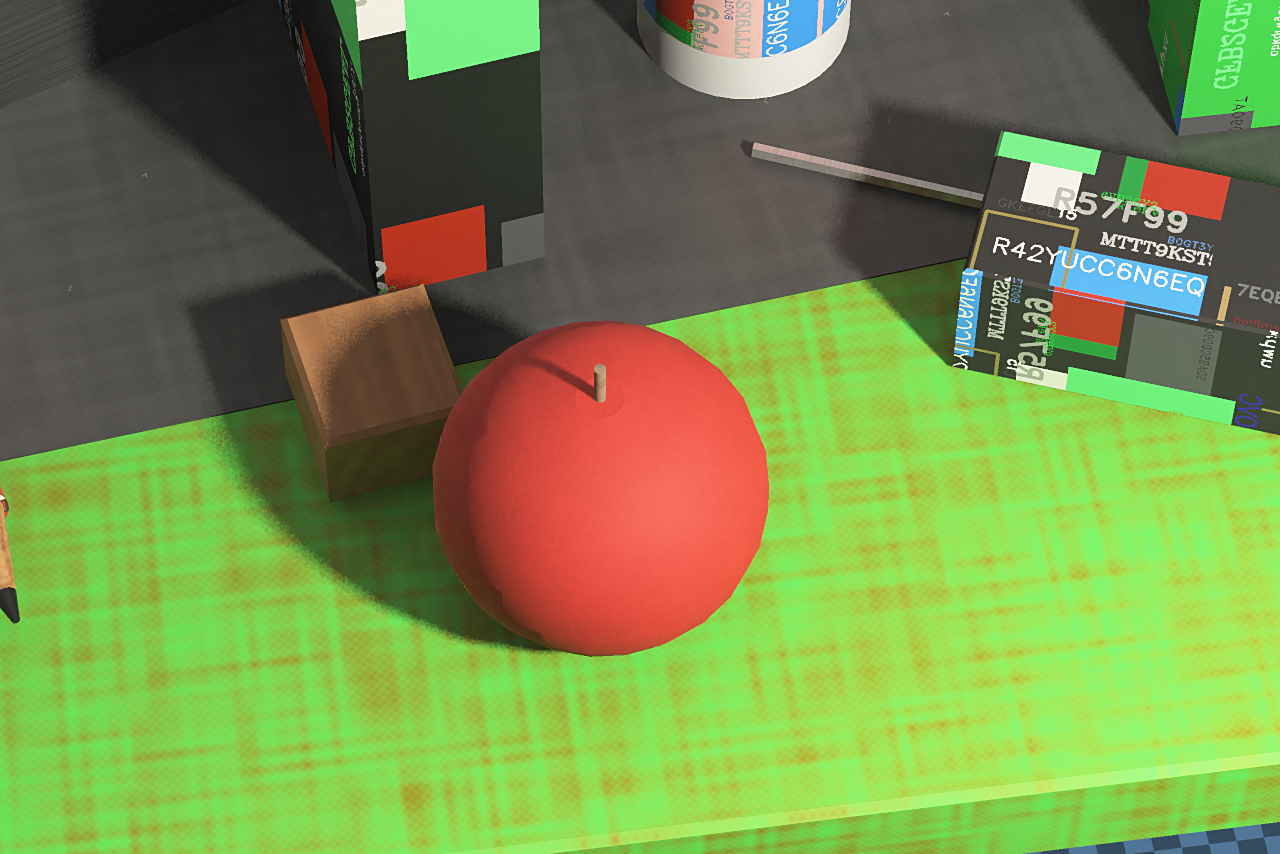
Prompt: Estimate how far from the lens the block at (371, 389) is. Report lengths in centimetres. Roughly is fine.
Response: 95 centimetres

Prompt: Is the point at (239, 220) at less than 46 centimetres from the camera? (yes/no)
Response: no

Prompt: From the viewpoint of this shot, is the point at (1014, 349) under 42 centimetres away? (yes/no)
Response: no

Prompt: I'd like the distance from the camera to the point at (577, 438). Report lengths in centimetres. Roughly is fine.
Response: 89 centimetres

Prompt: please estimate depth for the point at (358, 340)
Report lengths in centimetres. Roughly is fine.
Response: 95 centimetres

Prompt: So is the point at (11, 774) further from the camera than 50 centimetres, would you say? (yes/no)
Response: yes

